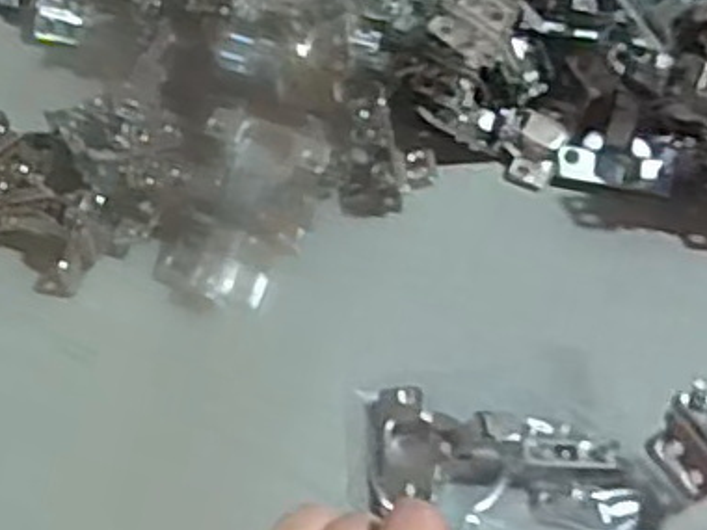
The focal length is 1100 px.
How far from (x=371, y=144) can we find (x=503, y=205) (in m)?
0.08

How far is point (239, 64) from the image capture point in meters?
0.55

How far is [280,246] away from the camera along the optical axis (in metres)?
0.52

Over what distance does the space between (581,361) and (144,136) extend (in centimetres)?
23.3

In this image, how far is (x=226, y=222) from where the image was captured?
516 millimetres

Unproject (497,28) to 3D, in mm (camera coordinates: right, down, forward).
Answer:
(70, -122, 593)

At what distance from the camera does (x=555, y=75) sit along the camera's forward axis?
2.098ft

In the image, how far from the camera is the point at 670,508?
484 mm

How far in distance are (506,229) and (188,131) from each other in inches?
6.65

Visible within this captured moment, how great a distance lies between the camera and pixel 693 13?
2.189 ft

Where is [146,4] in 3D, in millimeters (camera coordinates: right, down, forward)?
(-112, -139, 576)

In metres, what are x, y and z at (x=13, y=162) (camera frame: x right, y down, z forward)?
(-0.165, -0.050, 0.513)

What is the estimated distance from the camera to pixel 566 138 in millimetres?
622

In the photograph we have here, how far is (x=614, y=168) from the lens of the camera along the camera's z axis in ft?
2.03

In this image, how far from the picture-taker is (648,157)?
62.1 centimetres
